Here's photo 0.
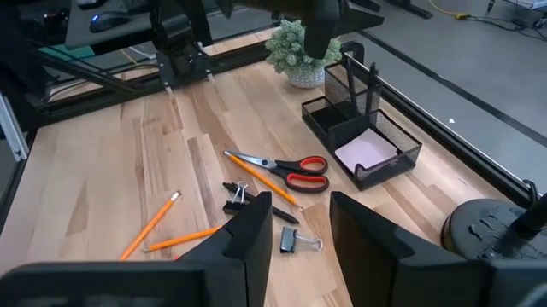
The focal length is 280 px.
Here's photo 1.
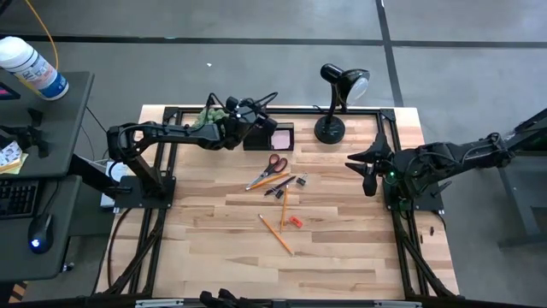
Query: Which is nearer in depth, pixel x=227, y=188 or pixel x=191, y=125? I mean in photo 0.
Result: Should be pixel x=227, y=188.
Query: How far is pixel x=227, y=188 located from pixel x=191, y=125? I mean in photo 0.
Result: About 20.1 centimetres apart.
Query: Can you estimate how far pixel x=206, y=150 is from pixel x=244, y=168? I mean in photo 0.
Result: Somewhere around 9.5 centimetres.
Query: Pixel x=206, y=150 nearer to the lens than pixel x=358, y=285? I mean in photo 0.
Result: No.
